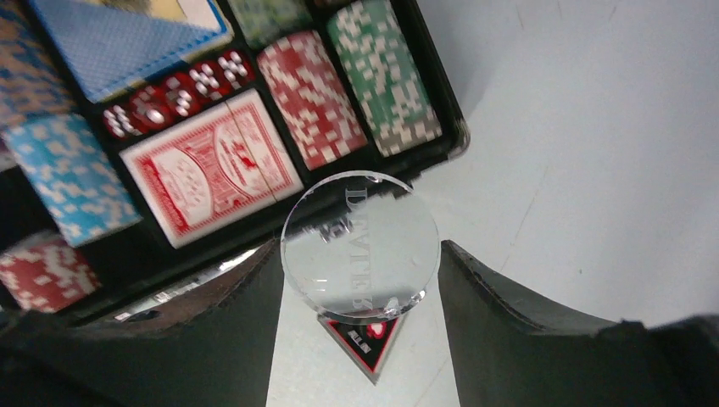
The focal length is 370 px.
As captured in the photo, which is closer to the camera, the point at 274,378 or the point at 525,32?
the point at 525,32

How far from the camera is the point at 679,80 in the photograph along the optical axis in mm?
263

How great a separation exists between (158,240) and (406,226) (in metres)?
0.17

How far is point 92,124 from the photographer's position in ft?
0.69

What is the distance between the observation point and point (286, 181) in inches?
8.83

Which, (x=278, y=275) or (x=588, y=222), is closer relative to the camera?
(x=278, y=275)

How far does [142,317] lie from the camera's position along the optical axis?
0.245 feet

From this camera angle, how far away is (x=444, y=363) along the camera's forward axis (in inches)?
11.33

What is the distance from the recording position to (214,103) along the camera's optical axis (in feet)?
0.71

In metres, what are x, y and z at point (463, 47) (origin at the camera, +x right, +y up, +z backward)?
(0.068, 0.107, -0.247)

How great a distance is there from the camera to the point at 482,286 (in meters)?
0.09

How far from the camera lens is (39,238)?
20.8cm

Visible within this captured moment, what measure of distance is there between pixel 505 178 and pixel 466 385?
190 mm

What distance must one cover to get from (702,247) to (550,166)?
0.15m

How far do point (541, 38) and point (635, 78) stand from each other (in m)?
0.08

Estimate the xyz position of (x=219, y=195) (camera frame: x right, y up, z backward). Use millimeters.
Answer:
(-88, 5, -223)
